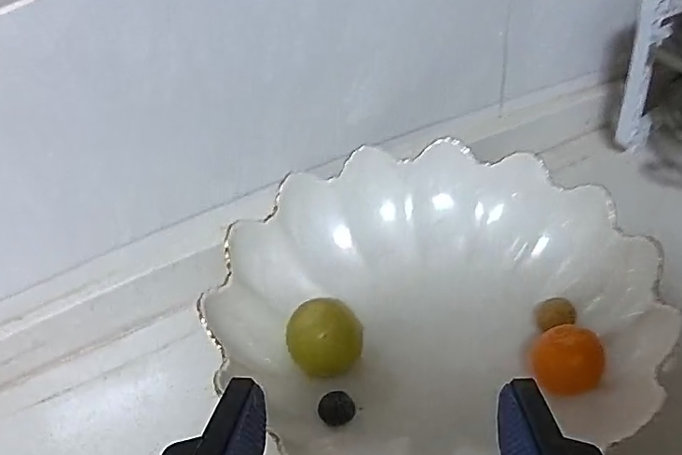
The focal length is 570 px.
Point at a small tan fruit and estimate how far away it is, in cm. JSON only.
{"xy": [554, 311], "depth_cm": 36.2}
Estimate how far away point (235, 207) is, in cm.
40.8
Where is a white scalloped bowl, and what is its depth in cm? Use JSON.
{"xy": [443, 218], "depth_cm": 43.3}
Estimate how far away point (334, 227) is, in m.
0.42
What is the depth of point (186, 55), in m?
0.32
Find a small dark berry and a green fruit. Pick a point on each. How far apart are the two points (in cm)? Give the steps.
Small dark berry: at (336, 408), depth ≈ 32.3 cm
Green fruit: at (324, 338), depth ≈ 33.5 cm
Difference across the image ≈ 4.0 cm
Depth difference = 33.5 - 32.3 = 1.2 cm
Straight-line distance = sqrt(difference across the image^2 + depth difference^2) = sqrt(4.0^2 + 1.2^2) = 4.2 cm
